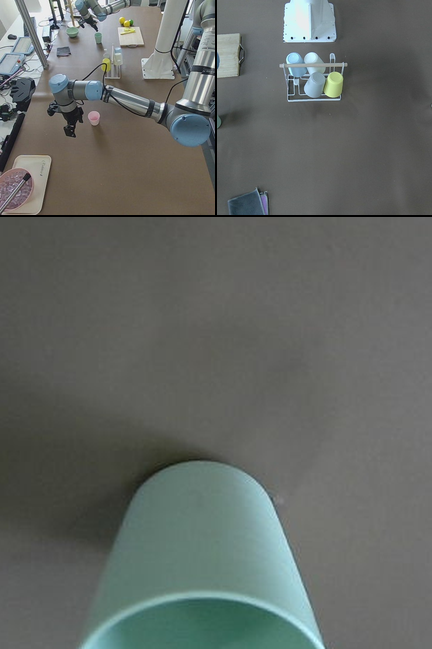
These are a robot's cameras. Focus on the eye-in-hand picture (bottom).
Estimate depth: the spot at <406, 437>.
0.24 metres
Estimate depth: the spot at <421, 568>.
0.27 metres
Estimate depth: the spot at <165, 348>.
0.22 metres
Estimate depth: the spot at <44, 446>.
0.24 metres
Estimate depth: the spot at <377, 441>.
0.24 metres
